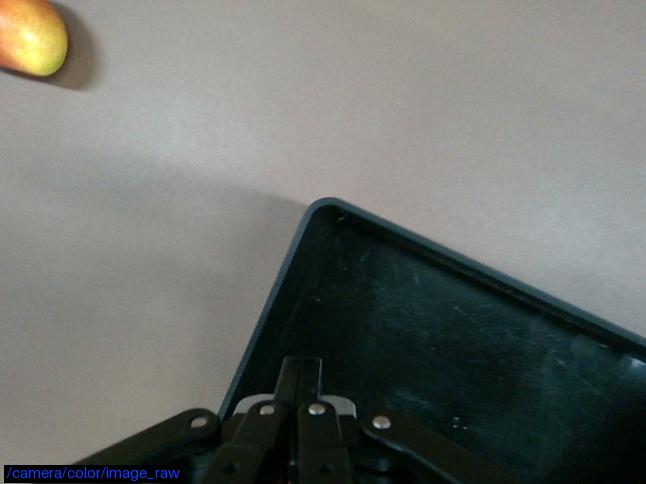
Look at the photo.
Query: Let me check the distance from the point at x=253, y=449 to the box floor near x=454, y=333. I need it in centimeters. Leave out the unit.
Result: 23.4
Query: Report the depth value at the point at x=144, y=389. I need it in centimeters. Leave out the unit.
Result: 33.1
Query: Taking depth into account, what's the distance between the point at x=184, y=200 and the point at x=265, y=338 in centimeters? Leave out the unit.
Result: 14.2
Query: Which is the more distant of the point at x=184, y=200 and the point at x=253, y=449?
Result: point at x=184, y=200
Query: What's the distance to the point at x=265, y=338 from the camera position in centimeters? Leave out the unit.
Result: 23.9
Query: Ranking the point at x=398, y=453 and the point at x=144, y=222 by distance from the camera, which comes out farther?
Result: point at x=144, y=222
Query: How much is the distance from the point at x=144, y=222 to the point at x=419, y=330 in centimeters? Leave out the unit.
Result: 23.5
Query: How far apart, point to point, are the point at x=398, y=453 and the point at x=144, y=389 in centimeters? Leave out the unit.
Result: 29.7
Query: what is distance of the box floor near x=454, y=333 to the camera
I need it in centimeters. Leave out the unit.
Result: 29.6
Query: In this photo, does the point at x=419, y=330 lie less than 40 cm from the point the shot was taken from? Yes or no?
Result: Yes.
